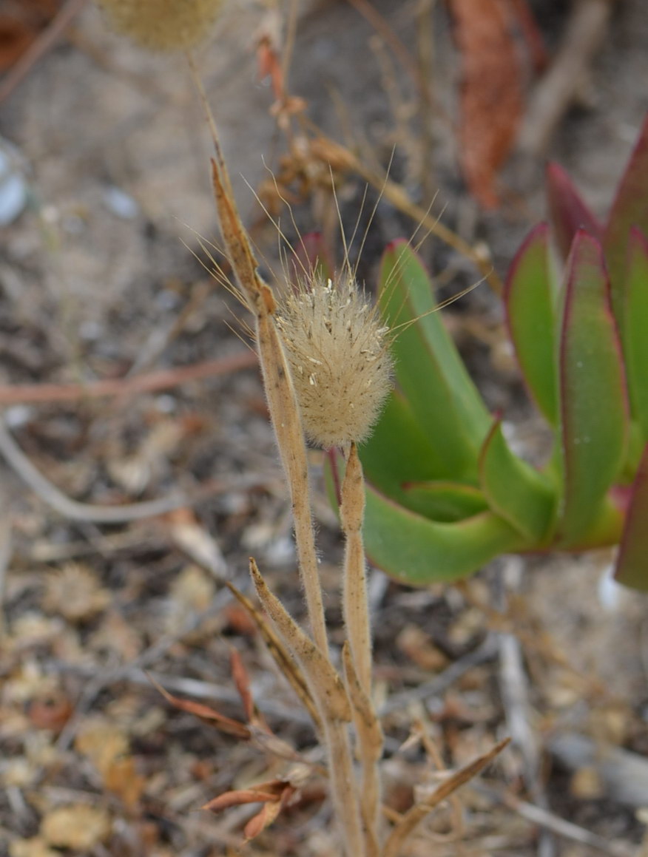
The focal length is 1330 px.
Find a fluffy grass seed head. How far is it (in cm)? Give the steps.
Location: (335, 359)
Endpoints: (323, 279), (347, 443)
Size in the image = sqrt((347 - 323)**2 + (443 - 279)**2) = 166 px
Physical size ~ 1.9 cm
Distance = focal length * physical size / size in the image = 1330 * 1.9 / 166 = 15.2 cm
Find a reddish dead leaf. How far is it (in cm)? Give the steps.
Location: (205, 714)
Endpoints: (149, 679), (248, 736)
Size in the image = sqrt((248 - 149)**2 + (736 - 679)**2) = 114 px
Physical size ~ 1.6 cm
Distance = focal length * physical size / size in the image = 1330 * 1.6 / 114 = 18.7 cm
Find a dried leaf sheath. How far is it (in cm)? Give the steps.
Location: (274, 392)
Endpoints: (219, 151), (325, 648)
Size in the image = sqrt((325 - 219)**2 + (648 - 151)**2) = 508 px
Physical size ~ 5.8 cm
Distance = focal length * physical size / size in the image = 1330 * 5.8 / 508 = 15.2 cm
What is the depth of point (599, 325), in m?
0.20
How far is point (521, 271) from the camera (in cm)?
23.2
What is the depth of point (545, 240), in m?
0.23
